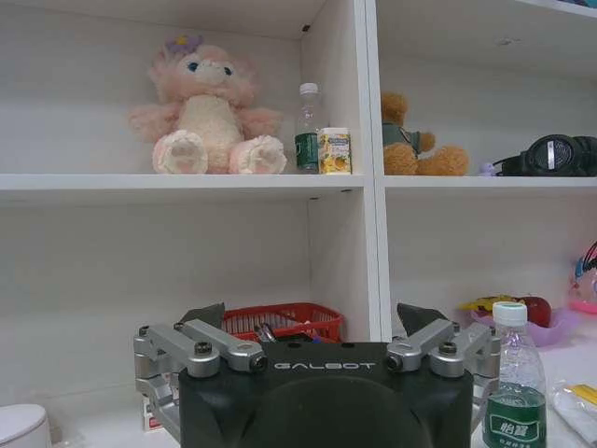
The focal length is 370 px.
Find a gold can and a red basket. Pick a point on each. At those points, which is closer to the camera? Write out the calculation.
Gold can: at (334, 139), depth ≈ 57.6 cm
Red basket: at (295, 315), depth ≈ 75.2 cm
Comparison: 57.6 < 75.2
Closer: gold can
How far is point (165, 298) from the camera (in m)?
0.69
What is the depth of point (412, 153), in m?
0.60
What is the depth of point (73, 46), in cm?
63.9
